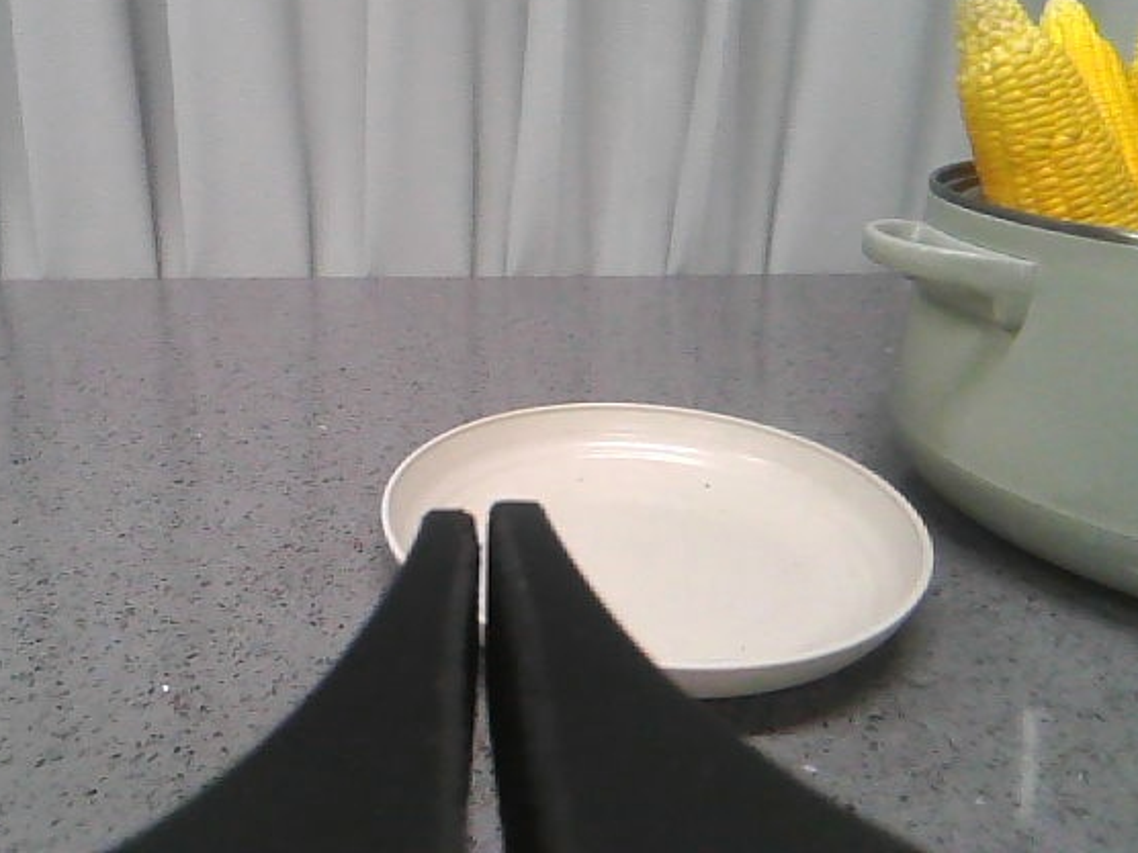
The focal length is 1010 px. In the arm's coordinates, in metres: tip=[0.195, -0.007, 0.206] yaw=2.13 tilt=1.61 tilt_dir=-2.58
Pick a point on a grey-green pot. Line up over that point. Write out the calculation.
Grey-green pot: pixel (1026, 373)
Where the gripper would land: below the image
Gap right in the image: about 0.198 m
Gap up in the image: about 0.225 m
Image right, in the arm's axes = (cos(yaw), sin(yaw)) = (cos(2.13), sin(2.13)) = (-0.531, 0.848)
Image up, in the arm's axes = (-sin(yaw), cos(yaw)) = (-0.848, -0.531)
Move = gap right * image right + gap up * image up = 0.198 * (-0.531, 0.848) + 0.225 * (-0.848, -0.531) = (-0.296, 0.048) m
Target = tip + move = (0.195, -0.007) + (-0.296, 0.048) = (-0.101, 0.041) m
Length of the move = sqrt((-0.296)^2 + 0.048^2) = 0.300 m
Lined up already (within 0.02 m)? 0.300 >= 0.02, so no
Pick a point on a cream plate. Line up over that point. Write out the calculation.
Cream plate: pixel (758, 561)
Where the gripper would land: below the image
Gap right in the image: about 0.110 m
Gap up in the image: about 0.221 m
Image right, in the arm's axes = (cos(yaw), sin(yaw)) = (cos(2.13), sin(2.13)) = (-0.531, 0.848)
Image up, in the arm's axes = (-sin(yaw), cos(yaw)) = (-0.848, -0.531)
Move = gap right * image right + gap up * image up = 0.110 * (-0.531, 0.848) + 0.221 * (-0.848, -0.531) = (-0.246, -0.024) m
Target = tip + move = (0.195, -0.007) + (-0.246, -0.024) = (-0.051, -0.031) m
Length of the move = sqrt((-0.246)^2 + (-0.024)^2) = 0.247 m
Lined up already (within 0.02 m)? 0.247 >= 0.02, so no
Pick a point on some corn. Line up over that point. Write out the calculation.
Corn: pixel (1048, 158)
Where the gripper would land: below the image
Gap right in the image: about 0.213 m
Gap up in the image: about 0.265 m
Image right, in the arm's axes = (cos(yaw), sin(yaw)) = (cos(2.13), sin(2.13)) = (-0.531, 0.848)
Image up, in the arm's axes = (-sin(yaw), cos(yaw)) = (-0.848, -0.531)
Move = gap right * image right + gap up * image up = 0.213 * (-0.531, 0.848) + 0.265 * (-0.848, -0.531) = (-0.338, 0.040) m
Target = tip + move = (0.195, -0.007) + (-0.338, 0.040) = (-0.143, 0.033) m
Length of the move = sqrt((-0.338)^2 + 0.040^2) = 0.340 m
Lined up already (within 0.02 m)? 0.340 >= 0.02, so no
